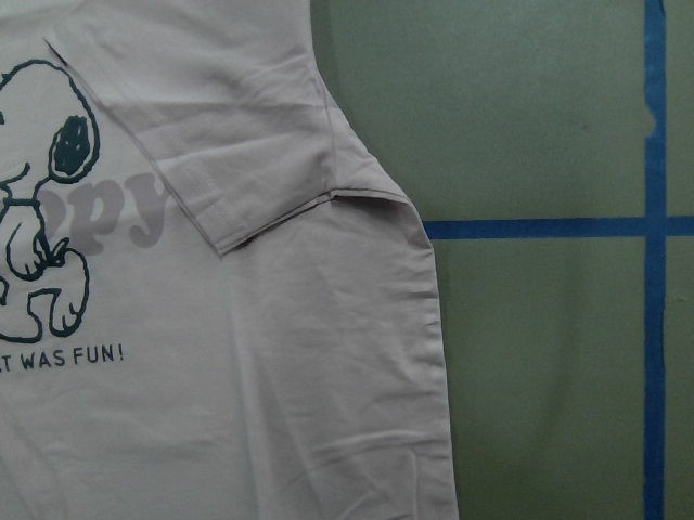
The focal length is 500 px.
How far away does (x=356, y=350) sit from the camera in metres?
0.278

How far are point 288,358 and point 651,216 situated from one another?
8.07 inches

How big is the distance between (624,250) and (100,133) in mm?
300

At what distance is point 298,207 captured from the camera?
0.918ft

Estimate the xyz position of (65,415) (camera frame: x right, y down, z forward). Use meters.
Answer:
(-0.173, 0.096, 0.305)

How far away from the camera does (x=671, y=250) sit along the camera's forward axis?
0.252 meters

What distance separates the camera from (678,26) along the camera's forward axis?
25.0 cm

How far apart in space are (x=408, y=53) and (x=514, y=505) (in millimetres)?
249

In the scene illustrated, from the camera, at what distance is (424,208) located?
27.1cm

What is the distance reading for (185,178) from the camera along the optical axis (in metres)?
0.289

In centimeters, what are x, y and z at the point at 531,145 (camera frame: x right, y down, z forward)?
(9.6, -5.9, 26.2)

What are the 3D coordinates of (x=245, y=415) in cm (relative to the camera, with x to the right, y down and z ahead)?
(-5.9, 9.0, 28.7)

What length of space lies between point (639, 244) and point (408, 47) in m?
0.159

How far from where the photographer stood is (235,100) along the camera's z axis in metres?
0.284

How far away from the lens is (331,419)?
0.281 m

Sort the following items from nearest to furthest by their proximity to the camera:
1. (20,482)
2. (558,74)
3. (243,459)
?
(558,74), (243,459), (20,482)

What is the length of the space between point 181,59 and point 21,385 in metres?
0.222

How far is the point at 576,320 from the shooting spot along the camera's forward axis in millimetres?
260

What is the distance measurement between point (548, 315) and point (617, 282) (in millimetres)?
38

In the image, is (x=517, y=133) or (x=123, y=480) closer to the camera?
(x=517, y=133)

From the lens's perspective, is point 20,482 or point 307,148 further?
point 20,482

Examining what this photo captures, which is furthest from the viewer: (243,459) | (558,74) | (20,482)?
(20,482)

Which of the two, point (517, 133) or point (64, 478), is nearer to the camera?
point (517, 133)
